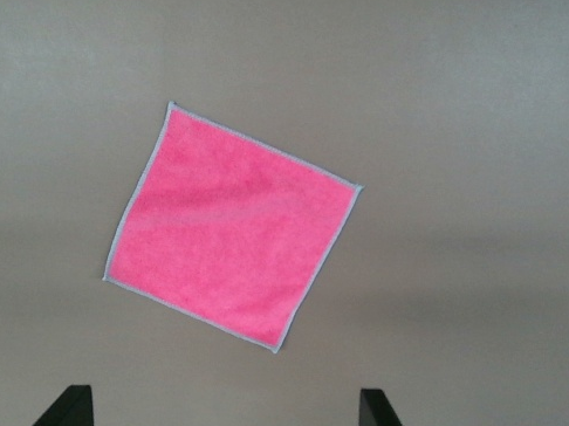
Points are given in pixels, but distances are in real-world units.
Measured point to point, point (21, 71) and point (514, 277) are 0.631m apart.
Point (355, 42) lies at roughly 0.510m from the camera.
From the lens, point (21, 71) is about 0.501m away.
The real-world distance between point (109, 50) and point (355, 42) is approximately 0.273m.
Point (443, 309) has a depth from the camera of 0.571m.
